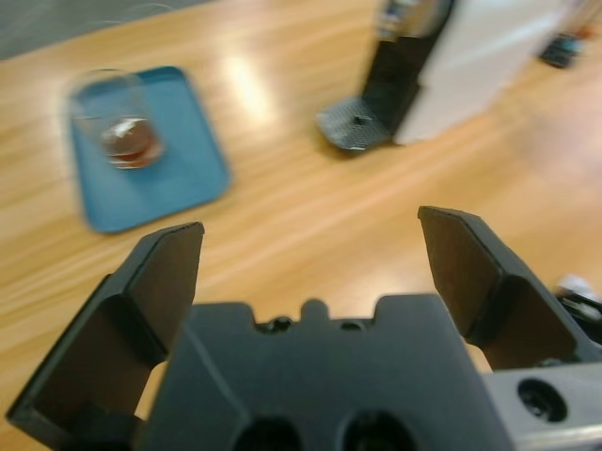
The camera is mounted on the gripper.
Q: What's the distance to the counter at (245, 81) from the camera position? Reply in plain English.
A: Measured from the camera, the counter at (245, 81) is 42.6 cm away.
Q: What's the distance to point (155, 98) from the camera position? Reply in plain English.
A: Measured from the camera, point (155, 98) is 39.5 cm away.
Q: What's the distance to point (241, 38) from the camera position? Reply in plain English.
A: Measured from the camera, point (241, 38) is 46.0 cm away.
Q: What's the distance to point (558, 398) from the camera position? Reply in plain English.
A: Measured from the camera, point (558, 398) is 4.5 cm away.
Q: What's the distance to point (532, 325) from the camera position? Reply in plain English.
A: Measured from the camera, point (532, 325) is 6.8 cm away.
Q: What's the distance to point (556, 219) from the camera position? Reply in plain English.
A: Measured from the camera, point (556, 219) is 38.9 cm away.
